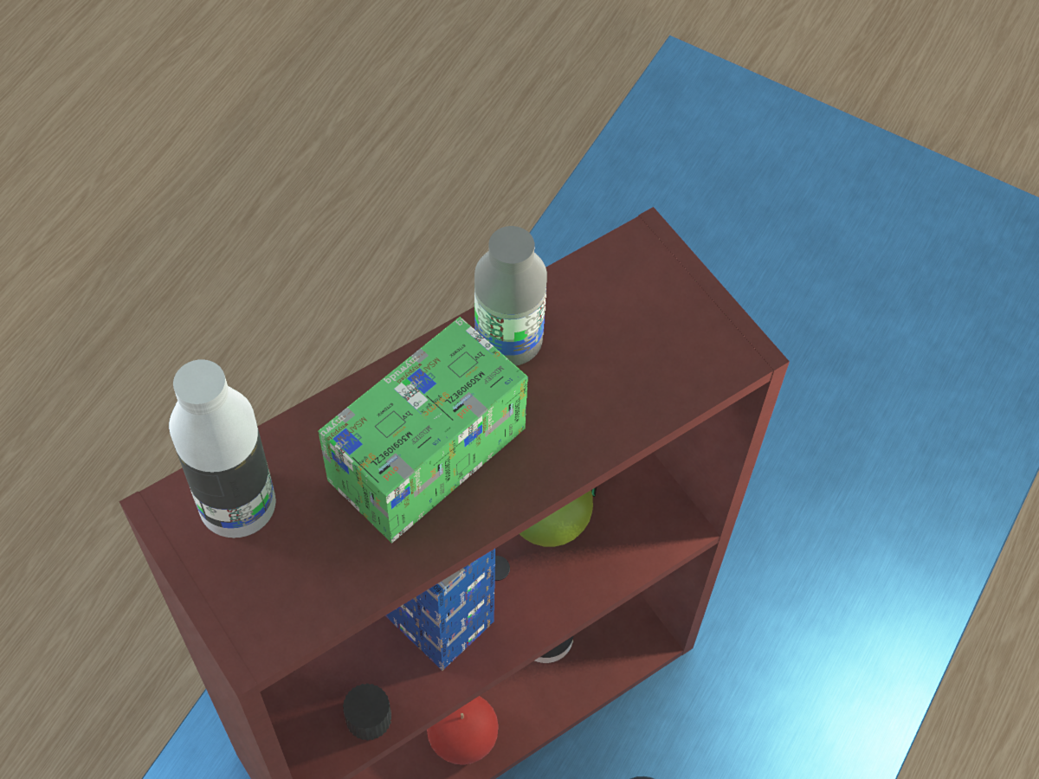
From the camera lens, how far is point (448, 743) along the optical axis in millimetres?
1484

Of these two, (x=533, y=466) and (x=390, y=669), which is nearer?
(x=533, y=466)

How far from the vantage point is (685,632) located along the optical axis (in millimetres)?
1560

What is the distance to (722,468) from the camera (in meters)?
1.271

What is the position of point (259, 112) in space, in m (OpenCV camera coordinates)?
(-0.472, -0.502, 2.816)

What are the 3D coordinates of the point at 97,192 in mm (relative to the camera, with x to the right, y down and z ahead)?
(-740, -345, 2720)

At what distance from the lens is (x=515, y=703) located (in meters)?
1.562

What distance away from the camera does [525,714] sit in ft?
5.108

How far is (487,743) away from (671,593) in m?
0.233

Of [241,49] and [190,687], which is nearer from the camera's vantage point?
[190,687]

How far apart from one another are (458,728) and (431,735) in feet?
0.102

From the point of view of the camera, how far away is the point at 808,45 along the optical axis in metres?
2.926

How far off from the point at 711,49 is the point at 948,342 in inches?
49.72

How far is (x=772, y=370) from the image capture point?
110.4 centimetres

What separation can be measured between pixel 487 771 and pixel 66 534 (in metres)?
1.105

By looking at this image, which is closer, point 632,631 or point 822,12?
point 632,631

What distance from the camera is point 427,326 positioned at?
2.596m
